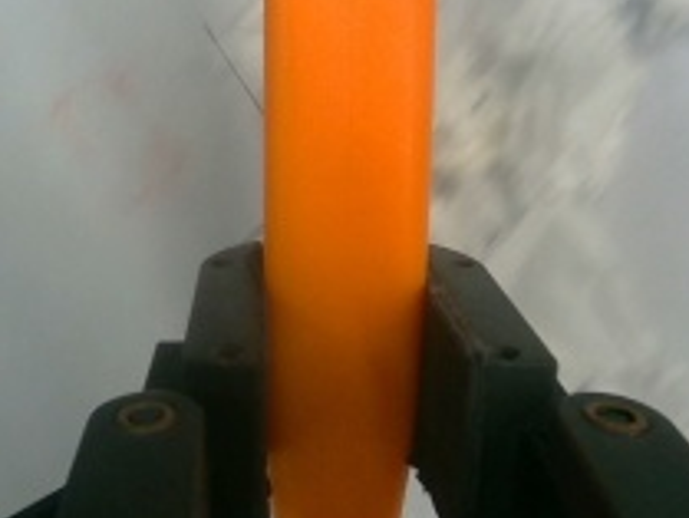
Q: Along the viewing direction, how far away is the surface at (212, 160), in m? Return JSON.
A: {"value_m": 0.221}
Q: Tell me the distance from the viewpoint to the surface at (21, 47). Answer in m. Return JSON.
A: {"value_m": 0.225}
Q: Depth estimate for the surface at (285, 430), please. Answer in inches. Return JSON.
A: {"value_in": 3.7}
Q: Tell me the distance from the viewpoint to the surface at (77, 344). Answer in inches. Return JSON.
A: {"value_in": 8.3}
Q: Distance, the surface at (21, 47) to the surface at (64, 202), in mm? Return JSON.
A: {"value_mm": 55}
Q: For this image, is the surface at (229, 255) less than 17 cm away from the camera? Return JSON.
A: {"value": true}
